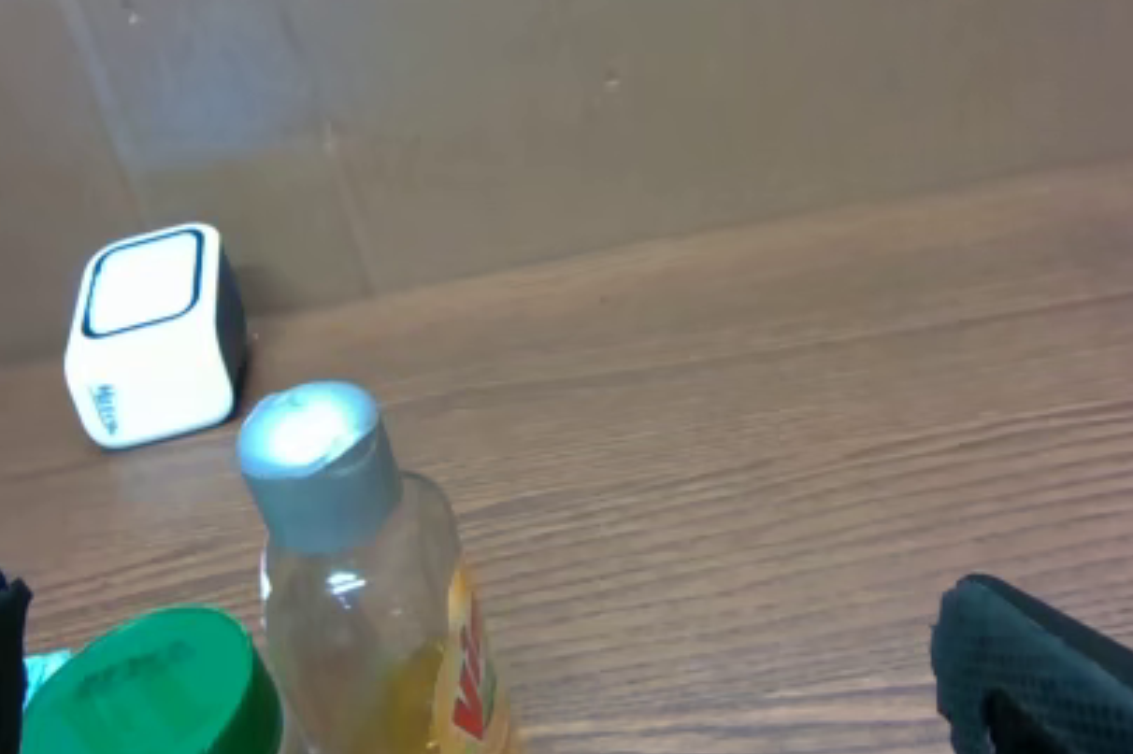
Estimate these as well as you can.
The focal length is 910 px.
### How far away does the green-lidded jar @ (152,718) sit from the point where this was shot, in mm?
233 mm

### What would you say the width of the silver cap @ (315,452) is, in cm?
2.9 cm

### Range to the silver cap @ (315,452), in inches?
7.2 in

